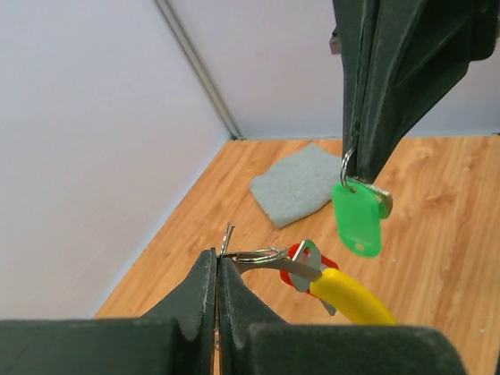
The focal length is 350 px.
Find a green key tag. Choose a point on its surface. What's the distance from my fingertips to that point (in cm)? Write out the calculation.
Where the fingertips would meet: pixel (217, 261), depth ≈ 14.9 cm
Green key tag: pixel (358, 206), depth ≈ 14.9 cm
Forward = object depth − fingertip depth = 14.9 − 14.9 = 0.0 cm
Right of the fingertips ≈ 6.0 cm
Down from the fingertips ≈ -2.3 cm
Total distance = √(forward² + right² + down²) = √(0.0² + 6.0² + (-2.3)²) = 6.4 cm
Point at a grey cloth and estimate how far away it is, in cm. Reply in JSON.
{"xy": [296, 187], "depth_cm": 72.5}
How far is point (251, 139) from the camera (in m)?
1.053
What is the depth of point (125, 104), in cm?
80.2
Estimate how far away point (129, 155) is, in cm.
82.7
